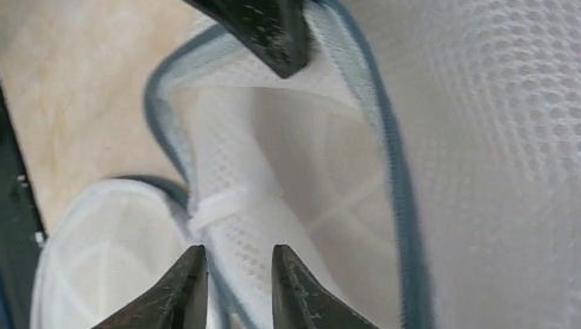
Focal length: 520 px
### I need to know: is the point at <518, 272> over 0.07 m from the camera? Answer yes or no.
Yes.

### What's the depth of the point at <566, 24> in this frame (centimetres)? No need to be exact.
About 13 cm from the camera.

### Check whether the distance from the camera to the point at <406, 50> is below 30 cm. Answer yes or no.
Yes.

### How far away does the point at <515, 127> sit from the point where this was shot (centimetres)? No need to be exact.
I'd say 13 cm.

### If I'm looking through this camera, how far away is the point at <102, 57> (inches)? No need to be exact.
I'd say 12 in.

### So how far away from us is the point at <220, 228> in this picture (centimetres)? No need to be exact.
Close to 19 cm.

